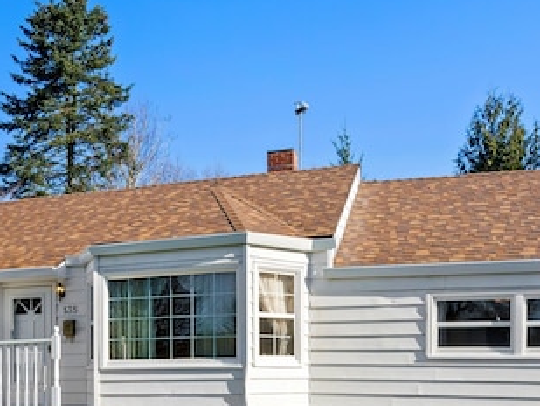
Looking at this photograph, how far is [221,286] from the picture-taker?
1048cm

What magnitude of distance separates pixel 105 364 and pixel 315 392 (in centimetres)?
335

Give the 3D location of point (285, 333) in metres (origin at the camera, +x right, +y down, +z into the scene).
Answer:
(0.25, 2.06, 10.80)

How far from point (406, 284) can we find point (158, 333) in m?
3.94

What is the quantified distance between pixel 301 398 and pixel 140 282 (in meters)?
3.12

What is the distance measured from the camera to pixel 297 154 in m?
16.3

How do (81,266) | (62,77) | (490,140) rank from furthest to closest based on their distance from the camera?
(62,77), (490,140), (81,266)

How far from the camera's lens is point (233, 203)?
1178 cm

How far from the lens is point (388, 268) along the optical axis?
10.6 meters

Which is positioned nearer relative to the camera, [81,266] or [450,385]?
[450,385]

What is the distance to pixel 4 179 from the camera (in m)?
34.7

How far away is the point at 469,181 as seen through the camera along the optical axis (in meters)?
13.5

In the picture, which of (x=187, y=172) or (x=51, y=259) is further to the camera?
(x=187, y=172)

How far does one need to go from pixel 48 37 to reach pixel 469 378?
30545 millimetres

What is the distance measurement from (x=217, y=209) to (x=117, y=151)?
78.7ft

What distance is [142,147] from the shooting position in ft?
117

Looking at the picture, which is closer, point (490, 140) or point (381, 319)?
point (381, 319)

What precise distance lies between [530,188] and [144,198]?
7.70 metres

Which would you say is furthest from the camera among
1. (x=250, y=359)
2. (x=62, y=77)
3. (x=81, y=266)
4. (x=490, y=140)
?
(x=62, y=77)

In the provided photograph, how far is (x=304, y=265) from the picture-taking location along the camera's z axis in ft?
36.4

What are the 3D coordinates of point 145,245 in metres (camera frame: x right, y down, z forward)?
(-1.89, 0.68, 10.82)

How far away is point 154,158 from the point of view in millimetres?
35711

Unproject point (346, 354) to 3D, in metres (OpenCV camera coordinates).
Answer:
(1.22, 2.40, 10.76)
